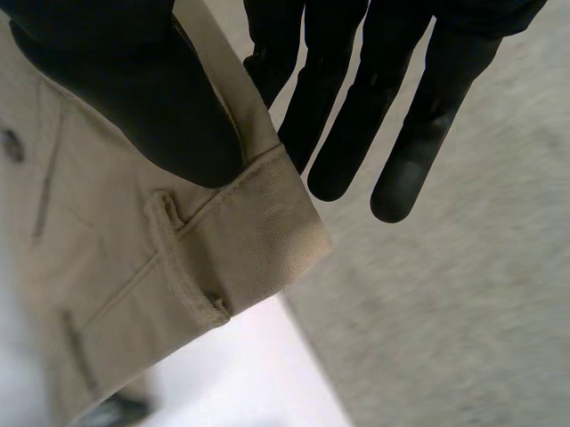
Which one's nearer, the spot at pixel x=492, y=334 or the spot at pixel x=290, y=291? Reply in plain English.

Between the spot at pixel x=492, y=334 and the spot at pixel x=290, y=291, the lens is nearest to the spot at pixel x=492, y=334.

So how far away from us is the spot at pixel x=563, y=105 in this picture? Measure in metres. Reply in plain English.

The spot at pixel x=563, y=105 lies at roughly 0.523m from the camera.

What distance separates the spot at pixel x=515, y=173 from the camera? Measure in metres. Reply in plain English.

From where the picture was taken, the spot at pixel x=515, y=173 is about 0.554m away.

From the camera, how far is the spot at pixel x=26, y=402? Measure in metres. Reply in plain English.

From the viewpoint of this photo, the spot at pixel x=26, y=402 is 0.264m away.

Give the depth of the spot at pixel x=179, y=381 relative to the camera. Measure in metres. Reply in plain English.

The spot at pixel x=179, y=381 has a depth from the camera of 0.393m.

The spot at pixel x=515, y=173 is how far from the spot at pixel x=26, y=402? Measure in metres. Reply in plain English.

The real-world distance between the spot at pixel x=26, y=402 and the spot at pixel x=515, y=173 is approximately 0.668m.

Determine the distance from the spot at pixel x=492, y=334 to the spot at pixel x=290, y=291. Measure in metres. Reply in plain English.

The spot at pixel x=492, y=334 and the spot at pixel x=290, y=291 sit about 0.368m from each other.

